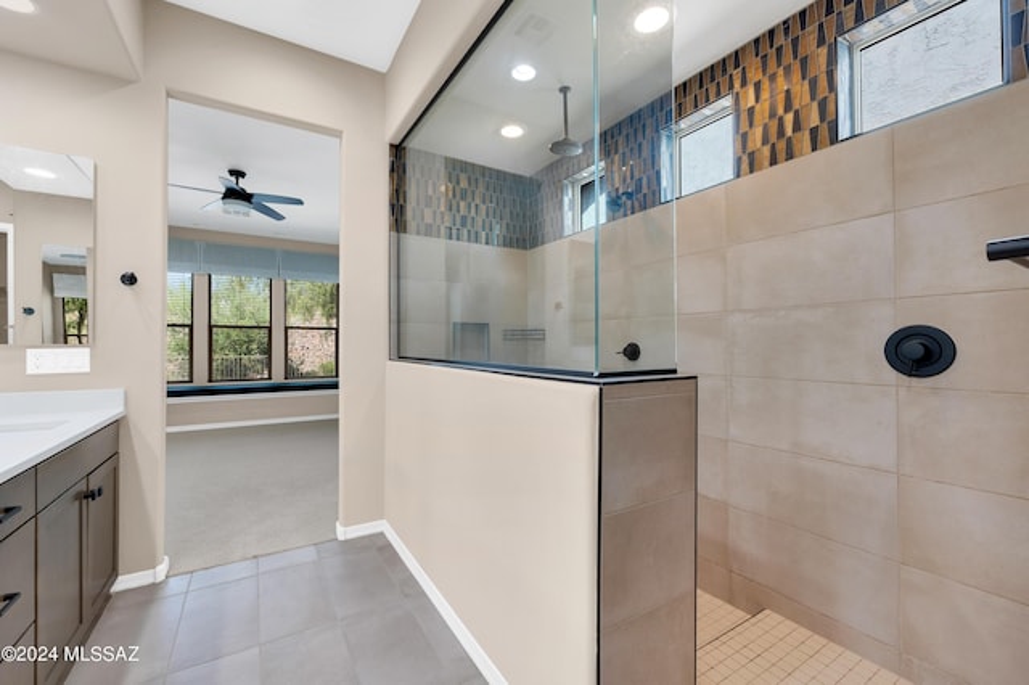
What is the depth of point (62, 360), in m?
2.090
